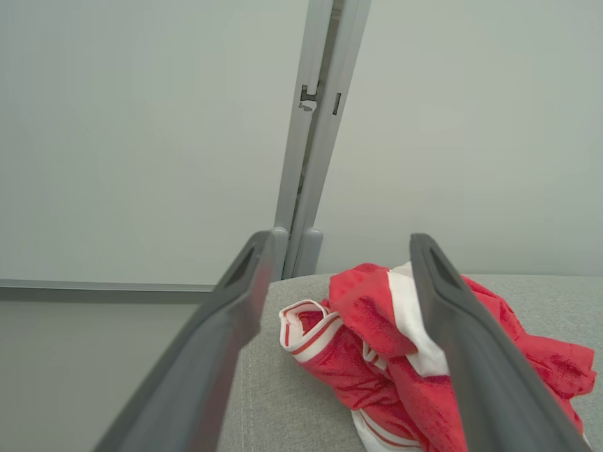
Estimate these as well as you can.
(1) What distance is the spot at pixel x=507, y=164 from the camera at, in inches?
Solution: Roughly 24.9in
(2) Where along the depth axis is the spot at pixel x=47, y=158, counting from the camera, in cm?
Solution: Roughly 55.4cm
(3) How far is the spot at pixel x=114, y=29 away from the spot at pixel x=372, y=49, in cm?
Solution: Roughly 35.5cm
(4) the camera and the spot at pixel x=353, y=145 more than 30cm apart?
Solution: Yes
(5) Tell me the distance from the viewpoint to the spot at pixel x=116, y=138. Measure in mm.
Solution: Roughly 548mm
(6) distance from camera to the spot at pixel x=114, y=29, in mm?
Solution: Roughly 471mm
